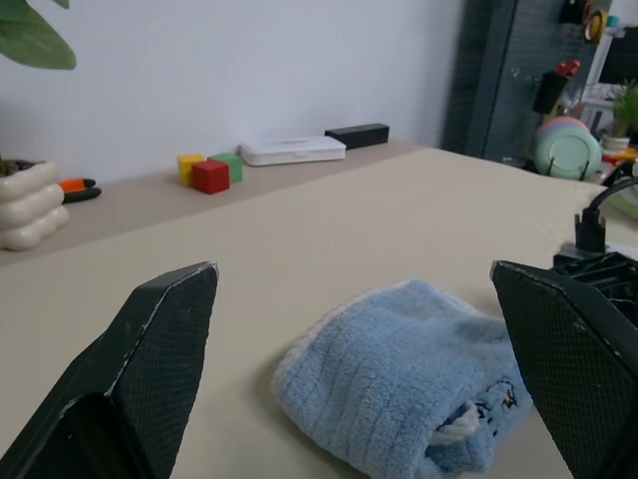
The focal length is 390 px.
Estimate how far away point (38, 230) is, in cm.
42.3
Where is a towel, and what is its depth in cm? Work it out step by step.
Position in the image: (402, 383)
Endpoints: (315, 324), (503, 440)
Size in pixels = √((503 - 315)² + (440 - 324)²) = 221 px
True size ≈ 12.2 cm
Depth = focal length · true size / size in pixels = 390 · 12.2 / 221 = 21.5 cm
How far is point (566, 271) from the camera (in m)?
0.232
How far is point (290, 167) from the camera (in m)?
0.721
